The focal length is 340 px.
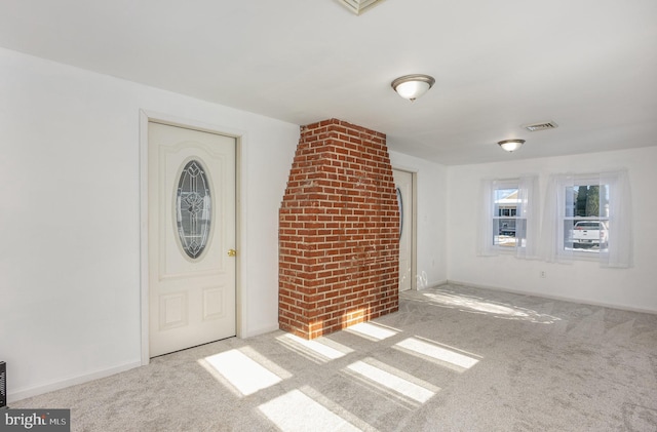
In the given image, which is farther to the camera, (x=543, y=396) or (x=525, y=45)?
(x=543, y=396)

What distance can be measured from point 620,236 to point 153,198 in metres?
6.03

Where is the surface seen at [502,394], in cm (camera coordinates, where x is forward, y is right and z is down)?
(246, 124, 128)

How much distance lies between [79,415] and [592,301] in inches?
247

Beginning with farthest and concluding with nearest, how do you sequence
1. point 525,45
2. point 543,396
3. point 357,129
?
1. point 357,129
2. point 543,396
3. point 525,45

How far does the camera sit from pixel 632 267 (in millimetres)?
4871

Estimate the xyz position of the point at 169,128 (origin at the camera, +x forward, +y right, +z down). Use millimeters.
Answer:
(3070, -1416, -779)

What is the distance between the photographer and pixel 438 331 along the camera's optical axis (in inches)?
149

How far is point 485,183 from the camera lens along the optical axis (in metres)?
6.22

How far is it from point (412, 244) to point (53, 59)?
5.12m

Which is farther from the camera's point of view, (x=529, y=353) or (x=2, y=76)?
(x=529, y=353)

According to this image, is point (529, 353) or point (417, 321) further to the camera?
point (417, 321)

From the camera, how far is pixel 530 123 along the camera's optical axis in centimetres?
374

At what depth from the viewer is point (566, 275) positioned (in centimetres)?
541

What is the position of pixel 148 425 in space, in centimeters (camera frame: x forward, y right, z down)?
(206, -108, 125)

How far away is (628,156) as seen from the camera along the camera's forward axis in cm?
490

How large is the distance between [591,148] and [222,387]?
556 cm

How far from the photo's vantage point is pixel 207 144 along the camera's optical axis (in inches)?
131

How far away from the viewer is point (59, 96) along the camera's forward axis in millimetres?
2418

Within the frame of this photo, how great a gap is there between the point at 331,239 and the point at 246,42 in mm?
2134

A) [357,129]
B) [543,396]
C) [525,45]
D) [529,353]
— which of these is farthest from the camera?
[357,129]

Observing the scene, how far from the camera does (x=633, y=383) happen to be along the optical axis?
8.68ft

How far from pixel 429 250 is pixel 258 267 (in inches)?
145
